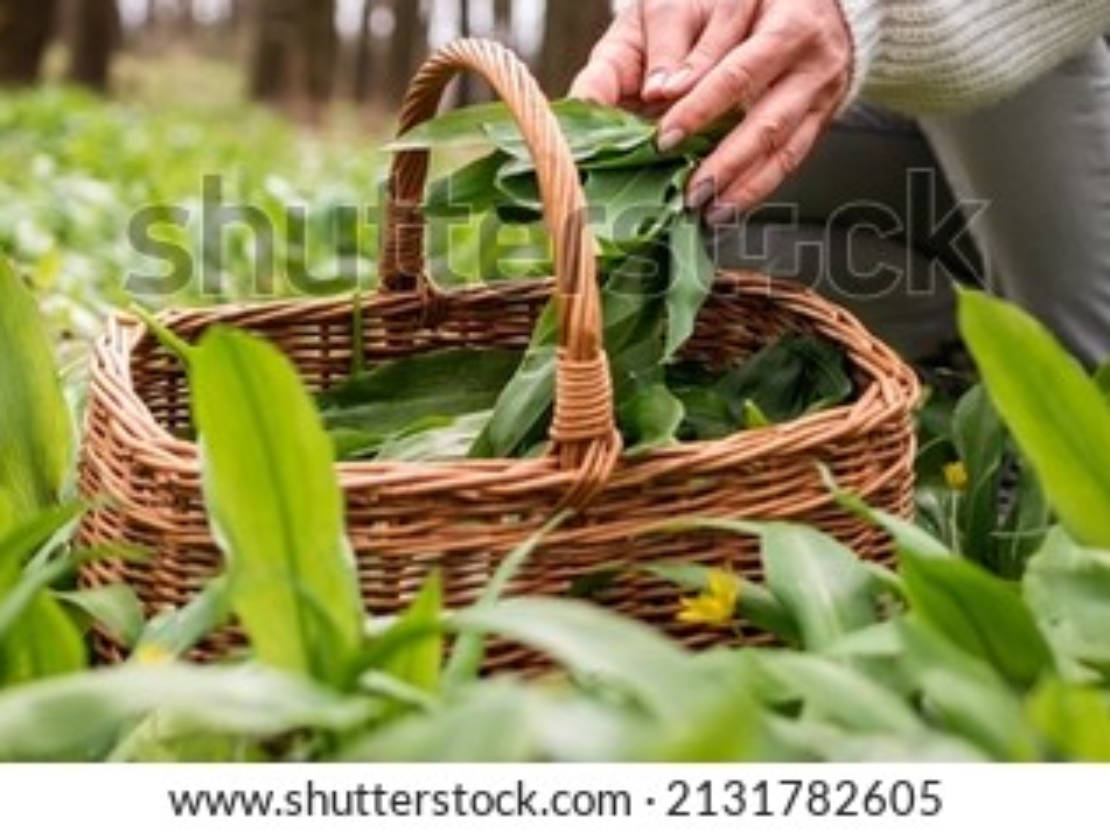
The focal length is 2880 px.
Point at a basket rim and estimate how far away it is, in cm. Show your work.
Pixel: (544, 467)
Edge pixels: (96, 397), (915, 397)
Apparent size = 915 - 96 = 819 px
Physical size: about 37.1 cm
Depth = focal length * physical size / apparent size = 2880 * 37.1 / 819 = 130.5 cm
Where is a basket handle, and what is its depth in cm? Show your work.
Pixel: (569, 246)
Edge pixels: (442, 47), (607, 477)
Apparent size = sqrt((607 - 442)^2 + (477 - 47)^2) = 461 px
Physical size: about 19.5 cm
Depth = focal length * physical size / apparent size = 2880 * 19.5 / 461 = 121.8 cm
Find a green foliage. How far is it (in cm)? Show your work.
Pixel: (274, 505)
Edge pixels: (225, 327), (323, 680)
Apparent size = sqrt((323 - 225)^2 + (680 - 327)^2) = 366 px
Physical size: about 14.4 cm
Depth = focal length * physical size / apparent size = 2880 * 14.4 / 366 = 113.3 cm
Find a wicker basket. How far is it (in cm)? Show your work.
Pixel: (502, 488)
Edge pixels: (89, 418), (908, 425)
Apparent size = sqrt((908 - 89)^2 + (425 - 418)^2) = 819 px
Physical size: about 35.4 cm
Depth = focal length * physical size / apparent size = 2880 * 35.4 / 819 = 124.5 cm
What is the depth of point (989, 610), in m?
1.13
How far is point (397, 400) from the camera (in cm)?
147.7
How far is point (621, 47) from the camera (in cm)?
148.2
